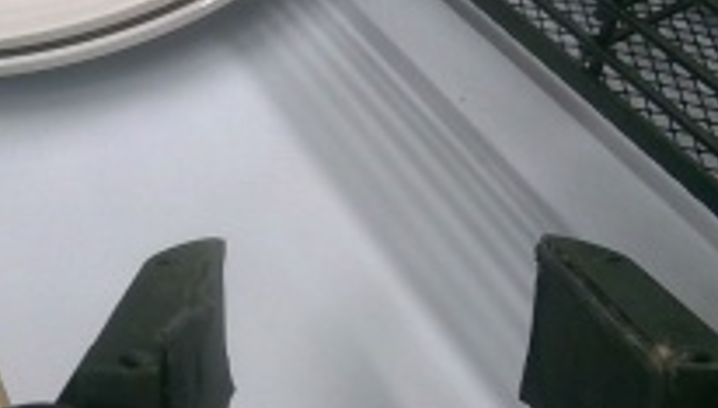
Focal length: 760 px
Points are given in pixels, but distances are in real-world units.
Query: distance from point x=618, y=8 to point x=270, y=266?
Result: 87 mm.
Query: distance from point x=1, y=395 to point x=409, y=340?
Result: 87 mm.
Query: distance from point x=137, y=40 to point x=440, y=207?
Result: 87 mm.
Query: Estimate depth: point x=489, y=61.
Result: 203 mm.
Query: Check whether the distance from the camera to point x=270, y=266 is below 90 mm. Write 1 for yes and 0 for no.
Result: 0
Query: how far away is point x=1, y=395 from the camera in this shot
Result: 155 mm.
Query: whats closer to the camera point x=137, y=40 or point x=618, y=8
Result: Point x=618, y=8.
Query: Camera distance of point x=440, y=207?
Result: 176 mm.
